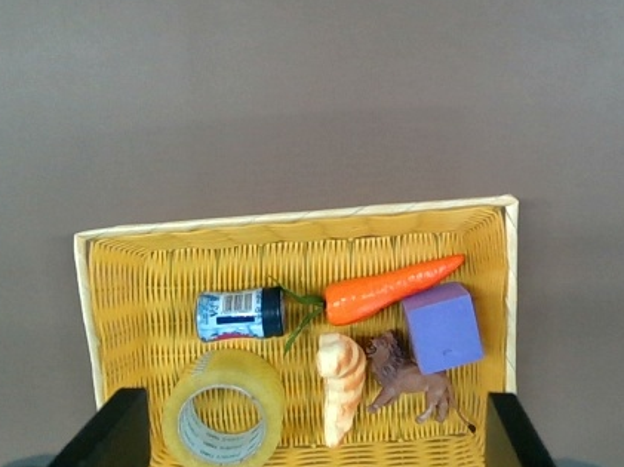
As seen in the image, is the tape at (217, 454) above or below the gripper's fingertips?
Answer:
below
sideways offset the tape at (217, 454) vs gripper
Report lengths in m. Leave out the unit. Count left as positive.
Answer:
+0.124
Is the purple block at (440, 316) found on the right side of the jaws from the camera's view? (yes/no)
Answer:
yes
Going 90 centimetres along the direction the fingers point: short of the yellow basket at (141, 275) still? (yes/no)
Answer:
no
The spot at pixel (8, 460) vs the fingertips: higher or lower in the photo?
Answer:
lower
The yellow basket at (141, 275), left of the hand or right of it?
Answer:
left
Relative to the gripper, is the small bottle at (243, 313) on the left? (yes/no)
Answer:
yes
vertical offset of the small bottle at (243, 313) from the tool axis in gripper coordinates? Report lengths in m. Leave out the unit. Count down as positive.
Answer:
+0.088
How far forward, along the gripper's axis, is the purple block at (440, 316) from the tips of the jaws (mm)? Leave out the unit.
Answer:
340
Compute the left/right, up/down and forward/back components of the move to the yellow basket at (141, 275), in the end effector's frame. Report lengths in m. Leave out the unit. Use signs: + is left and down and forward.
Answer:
(+0.199, +0.062, +0.391)
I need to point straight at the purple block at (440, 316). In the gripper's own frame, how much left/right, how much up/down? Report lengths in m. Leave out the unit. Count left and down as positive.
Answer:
(-0.085, +0.087)
